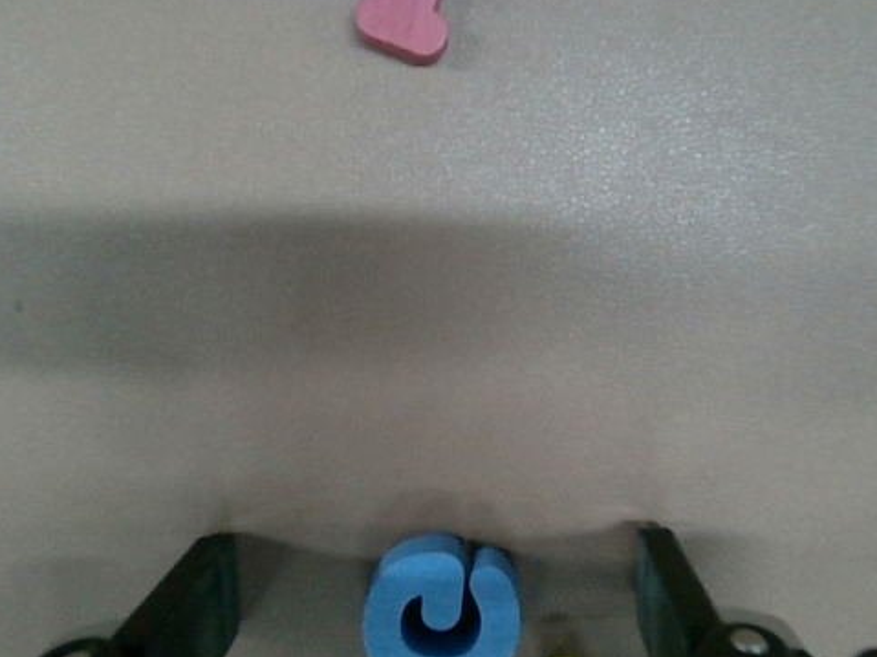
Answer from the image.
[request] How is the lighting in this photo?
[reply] It's rather dim and uneven, with soft shadows across the surface and a glare toward the upper right.
[request] The gripper tips — how far from the blue curled letter at <442, 613>? (Unit: m) Format: JSON
[reply] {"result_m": 0.024}
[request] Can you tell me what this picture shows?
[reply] A blue curled piece sits between two dark gripper fingers above a plain greyish-beige surface, with part of a pink piece visible at the top edge.
